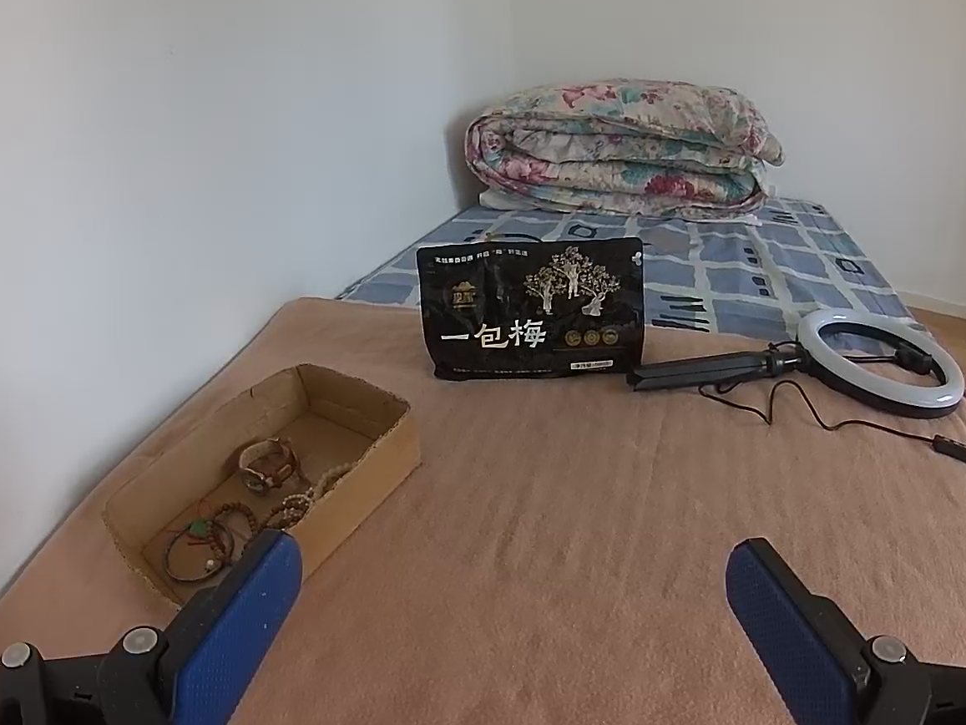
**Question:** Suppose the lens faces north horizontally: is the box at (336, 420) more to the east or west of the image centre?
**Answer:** west

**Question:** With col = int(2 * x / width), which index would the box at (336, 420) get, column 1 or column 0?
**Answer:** column 0

